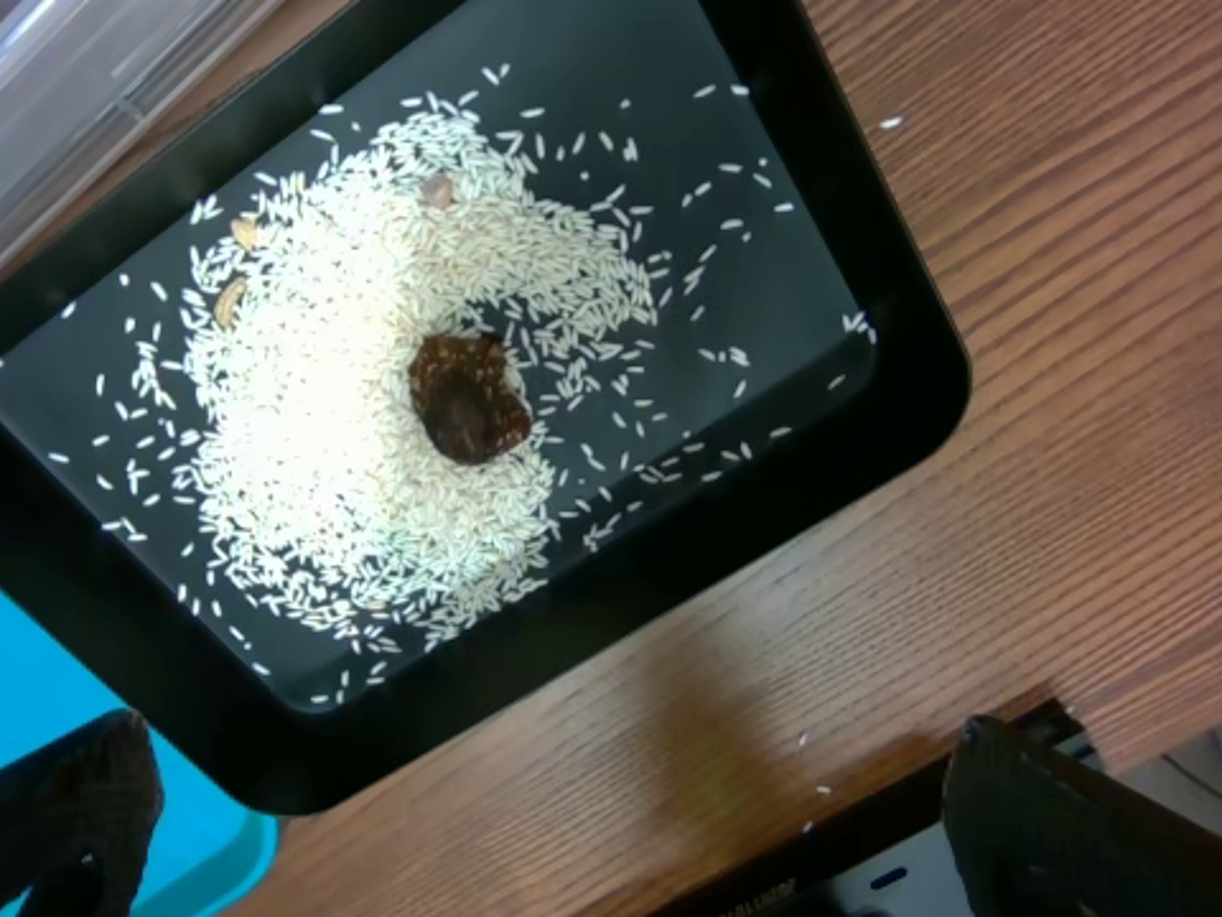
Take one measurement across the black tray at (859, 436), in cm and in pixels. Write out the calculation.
Physical span ≈ 27.3 cm
Opposite edges: (18, 599), (848, 108)
Apparent span = √((848 − 18)² + (599 − 108)²) = 964 px
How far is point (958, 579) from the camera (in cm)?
31.5
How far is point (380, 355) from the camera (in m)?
0.26
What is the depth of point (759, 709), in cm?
33.2
